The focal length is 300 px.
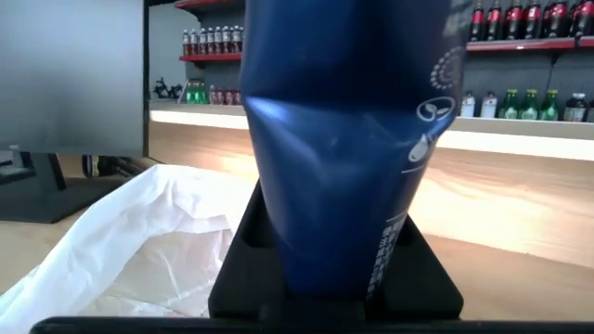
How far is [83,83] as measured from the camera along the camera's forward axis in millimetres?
528

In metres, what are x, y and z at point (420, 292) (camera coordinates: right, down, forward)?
(0.028, 0.028, 0.068)

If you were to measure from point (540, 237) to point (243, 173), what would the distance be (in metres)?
0.47

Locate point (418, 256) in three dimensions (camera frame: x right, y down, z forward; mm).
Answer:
(30, 23, 77)

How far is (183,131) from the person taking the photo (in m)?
0.62

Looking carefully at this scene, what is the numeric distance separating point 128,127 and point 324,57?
55.4cm

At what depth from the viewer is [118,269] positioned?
1.081 feet

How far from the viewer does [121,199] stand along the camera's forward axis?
319 mm

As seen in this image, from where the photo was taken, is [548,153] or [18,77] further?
[18,77]

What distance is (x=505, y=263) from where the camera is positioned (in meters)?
0.38

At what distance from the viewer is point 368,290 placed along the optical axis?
2.62 inches

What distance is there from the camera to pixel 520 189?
15.10 inches

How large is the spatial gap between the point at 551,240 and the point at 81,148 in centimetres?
73.2

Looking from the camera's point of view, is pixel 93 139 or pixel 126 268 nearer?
pixel 126 268

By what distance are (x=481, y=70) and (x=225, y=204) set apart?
165.1 cm

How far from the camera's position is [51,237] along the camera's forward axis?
0.45m

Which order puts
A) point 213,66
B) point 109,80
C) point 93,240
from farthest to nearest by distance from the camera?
point 213,66 → point 109,80 → point 93,240

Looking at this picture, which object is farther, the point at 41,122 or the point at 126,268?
the point at 41,122

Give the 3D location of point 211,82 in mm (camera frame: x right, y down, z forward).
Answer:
(-651, -639, 2285)

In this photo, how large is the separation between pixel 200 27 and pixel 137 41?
198.5 cm

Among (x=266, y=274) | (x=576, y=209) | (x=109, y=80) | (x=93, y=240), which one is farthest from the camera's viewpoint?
(x=109, y=80)

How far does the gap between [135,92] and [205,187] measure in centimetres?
26.5

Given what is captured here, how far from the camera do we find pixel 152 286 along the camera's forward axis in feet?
1.09
